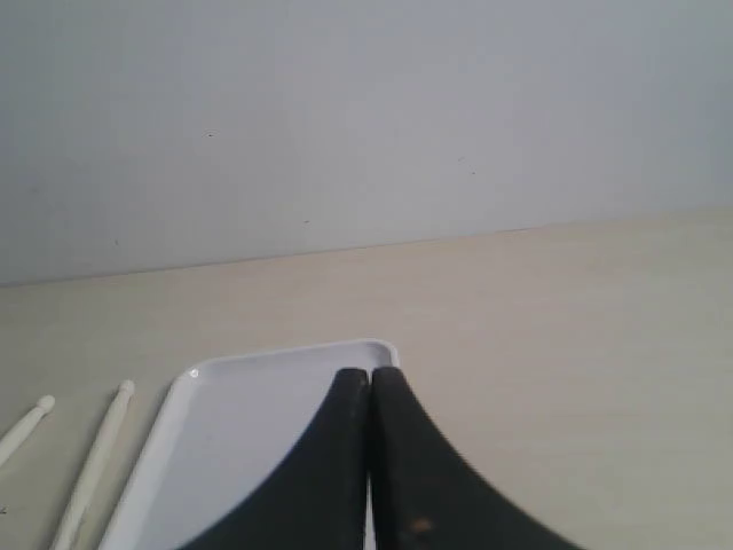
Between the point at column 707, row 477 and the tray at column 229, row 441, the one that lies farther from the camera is the tray at column 229, row 441.
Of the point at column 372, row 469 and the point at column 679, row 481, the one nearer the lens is the point at column 372, row 469.
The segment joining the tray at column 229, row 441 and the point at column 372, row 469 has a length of 0.348 m.
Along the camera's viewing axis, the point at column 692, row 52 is 0.583 m out.
